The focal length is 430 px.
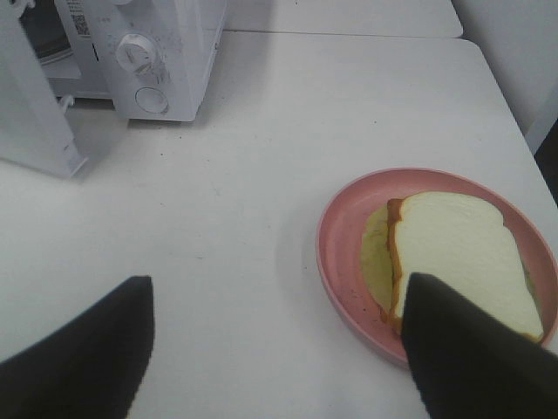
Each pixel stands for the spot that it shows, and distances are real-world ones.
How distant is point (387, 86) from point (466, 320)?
1.804ft

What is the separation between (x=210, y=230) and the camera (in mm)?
430

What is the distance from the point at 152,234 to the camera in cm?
42.7

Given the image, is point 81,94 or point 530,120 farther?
point 530,120

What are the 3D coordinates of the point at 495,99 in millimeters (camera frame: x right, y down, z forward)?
(289, -125, 586)

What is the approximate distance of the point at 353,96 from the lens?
23.02 inches

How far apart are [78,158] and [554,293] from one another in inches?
18.41

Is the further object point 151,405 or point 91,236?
point 91,236

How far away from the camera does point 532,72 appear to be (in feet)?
1.847

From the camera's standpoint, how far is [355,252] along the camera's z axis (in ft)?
1.316

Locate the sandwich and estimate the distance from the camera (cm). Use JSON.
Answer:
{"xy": [458, 261], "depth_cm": 34.7}

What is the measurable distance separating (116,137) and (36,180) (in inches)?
3.88

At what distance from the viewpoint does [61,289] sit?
0.387 metres

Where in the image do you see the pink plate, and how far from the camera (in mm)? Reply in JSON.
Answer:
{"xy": [343, 232], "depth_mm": 414}

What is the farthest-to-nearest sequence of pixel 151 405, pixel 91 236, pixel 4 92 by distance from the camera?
pixel 91 236 → pixel 4 92 → pixel 151 405

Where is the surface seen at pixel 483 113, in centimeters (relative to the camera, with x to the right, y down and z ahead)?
(26.3, -10.1, 56.4)

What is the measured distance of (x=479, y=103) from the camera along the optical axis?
579 mm

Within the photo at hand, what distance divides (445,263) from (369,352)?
0.093 m

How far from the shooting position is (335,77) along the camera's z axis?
61.6cm
